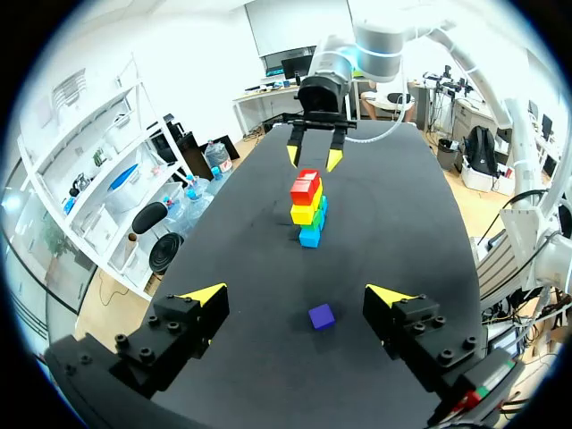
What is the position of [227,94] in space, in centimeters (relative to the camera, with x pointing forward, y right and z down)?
(231.9, -104.6, -192.7)

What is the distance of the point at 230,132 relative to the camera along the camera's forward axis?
2636mm

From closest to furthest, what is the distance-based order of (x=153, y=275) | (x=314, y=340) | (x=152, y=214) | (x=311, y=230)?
(x=314, y=340)
(x=311, y=230)
(x=152, y=214)
(x=153, y=275)

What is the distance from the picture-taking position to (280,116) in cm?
277.1

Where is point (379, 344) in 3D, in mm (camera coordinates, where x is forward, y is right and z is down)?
(212, 125, 186)

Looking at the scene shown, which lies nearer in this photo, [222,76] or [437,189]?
[437,189]

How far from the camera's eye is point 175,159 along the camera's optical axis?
1507 millimetres

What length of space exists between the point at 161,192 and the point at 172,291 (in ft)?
5.24

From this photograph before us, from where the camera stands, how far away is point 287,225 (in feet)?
1.34

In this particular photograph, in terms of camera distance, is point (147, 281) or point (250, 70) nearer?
point (147, 281)

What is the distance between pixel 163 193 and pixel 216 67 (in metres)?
2.07

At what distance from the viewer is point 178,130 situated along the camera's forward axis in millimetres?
1592

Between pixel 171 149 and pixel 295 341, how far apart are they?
6.199 ft

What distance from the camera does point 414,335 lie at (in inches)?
1.87

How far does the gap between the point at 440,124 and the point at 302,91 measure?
9.972 ft

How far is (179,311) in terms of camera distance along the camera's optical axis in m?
0.06

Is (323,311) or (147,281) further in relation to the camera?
(147,281)

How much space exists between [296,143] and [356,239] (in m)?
0.22

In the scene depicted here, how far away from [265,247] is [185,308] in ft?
1.04

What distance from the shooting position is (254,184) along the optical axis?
0.54m

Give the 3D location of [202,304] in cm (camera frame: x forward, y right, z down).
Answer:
(7.7, -4.5, 4.2)

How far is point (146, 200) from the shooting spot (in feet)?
3.65

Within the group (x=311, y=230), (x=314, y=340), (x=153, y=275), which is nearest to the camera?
(x=314, y=340)
